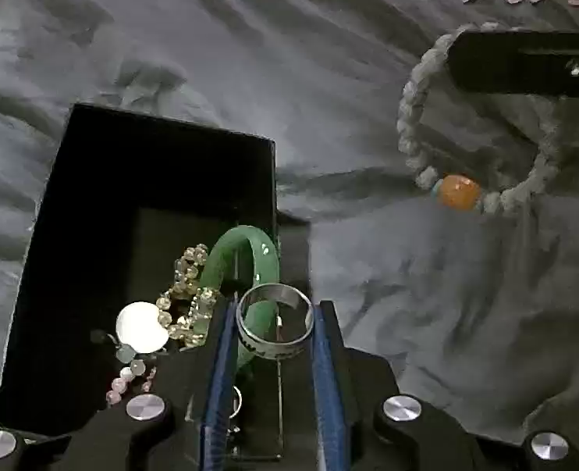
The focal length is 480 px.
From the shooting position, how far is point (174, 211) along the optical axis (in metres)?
0.301

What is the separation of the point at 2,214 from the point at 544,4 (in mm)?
627

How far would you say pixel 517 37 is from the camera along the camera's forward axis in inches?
4.57

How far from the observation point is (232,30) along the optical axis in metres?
0.399

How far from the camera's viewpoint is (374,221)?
32.7 centimetres

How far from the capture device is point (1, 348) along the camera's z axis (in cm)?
21.1

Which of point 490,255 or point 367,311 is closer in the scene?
point 367,311

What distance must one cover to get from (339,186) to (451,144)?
0.344ft

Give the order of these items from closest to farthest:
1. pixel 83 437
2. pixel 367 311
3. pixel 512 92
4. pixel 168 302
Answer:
1. pixel 83 437
2. pixel 512 92
3. pixel 168 302
4. pixel 367 311

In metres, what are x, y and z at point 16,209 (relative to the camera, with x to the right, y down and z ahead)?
(-0.157, -0.013, 0.246)

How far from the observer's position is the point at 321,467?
8.90 inches

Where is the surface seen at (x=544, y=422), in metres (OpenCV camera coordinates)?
(0.147, 0.111, 0.237)

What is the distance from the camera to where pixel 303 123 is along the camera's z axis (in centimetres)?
35.4

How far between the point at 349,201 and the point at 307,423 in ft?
0.515

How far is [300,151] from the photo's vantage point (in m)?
0.337

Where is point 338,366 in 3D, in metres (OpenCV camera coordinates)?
(0.010, 0.027, 0.095)

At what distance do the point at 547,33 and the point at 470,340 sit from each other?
0.210 meters

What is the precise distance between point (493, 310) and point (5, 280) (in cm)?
29.3

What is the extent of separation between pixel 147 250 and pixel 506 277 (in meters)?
0.234

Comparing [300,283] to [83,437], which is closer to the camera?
[83,437]

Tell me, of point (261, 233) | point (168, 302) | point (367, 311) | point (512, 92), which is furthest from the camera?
point (367, 311)

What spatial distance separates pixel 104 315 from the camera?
0.815ft

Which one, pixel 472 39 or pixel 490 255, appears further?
pixel 490 255
